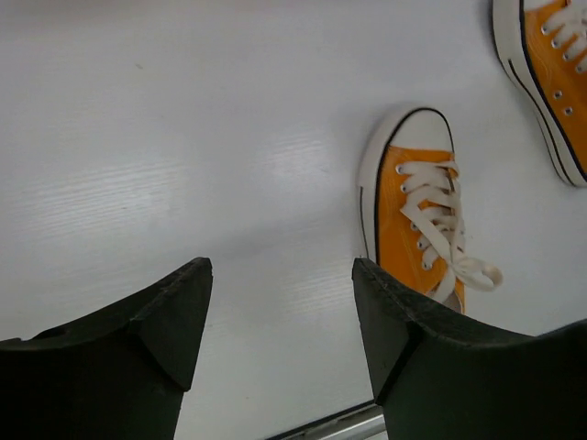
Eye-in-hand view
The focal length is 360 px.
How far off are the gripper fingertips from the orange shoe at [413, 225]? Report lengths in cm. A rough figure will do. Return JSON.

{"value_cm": 18}

